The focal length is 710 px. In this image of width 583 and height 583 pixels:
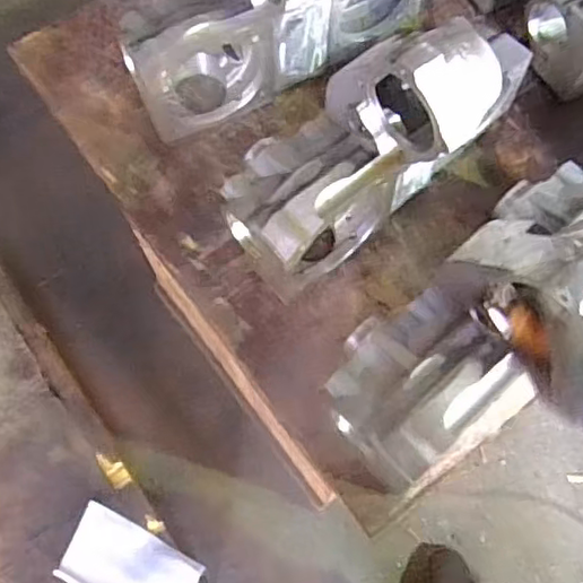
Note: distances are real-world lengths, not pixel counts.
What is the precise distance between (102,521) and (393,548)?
0.562m

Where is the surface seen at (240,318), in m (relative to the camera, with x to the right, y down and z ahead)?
(-0.072, 0.037, 0.997)

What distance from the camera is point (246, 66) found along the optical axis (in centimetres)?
109.3

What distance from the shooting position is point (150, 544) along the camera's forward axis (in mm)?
1258

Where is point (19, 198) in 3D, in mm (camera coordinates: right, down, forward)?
(-616, -212, 1593)

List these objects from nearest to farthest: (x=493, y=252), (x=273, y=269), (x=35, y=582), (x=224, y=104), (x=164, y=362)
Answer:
(x=493, y=252), (x=273, y=269), (x=224, y=104), (x=35, y=582), (x=164, y=362)

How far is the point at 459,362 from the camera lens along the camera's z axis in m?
0.796

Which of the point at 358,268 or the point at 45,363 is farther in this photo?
the point at 45,363

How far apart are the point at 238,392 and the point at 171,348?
196 mm

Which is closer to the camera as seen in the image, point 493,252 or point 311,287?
point 493,252

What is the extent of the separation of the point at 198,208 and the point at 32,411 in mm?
590

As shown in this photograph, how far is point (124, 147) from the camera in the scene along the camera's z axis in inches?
43.66

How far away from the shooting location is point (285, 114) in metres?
1.131

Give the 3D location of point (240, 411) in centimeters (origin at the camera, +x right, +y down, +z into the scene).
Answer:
(-10.8, 25.1, 149.1)

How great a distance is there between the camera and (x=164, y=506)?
1470mm

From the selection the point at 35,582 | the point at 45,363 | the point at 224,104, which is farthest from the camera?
the point at 45,363

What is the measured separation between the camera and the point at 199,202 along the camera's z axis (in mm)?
1057

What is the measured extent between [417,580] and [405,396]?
0.748 m

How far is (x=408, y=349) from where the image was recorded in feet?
2.720

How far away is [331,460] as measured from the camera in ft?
3.055

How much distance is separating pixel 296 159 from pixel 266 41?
0.649 feet

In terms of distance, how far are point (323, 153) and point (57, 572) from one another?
2.843 feet
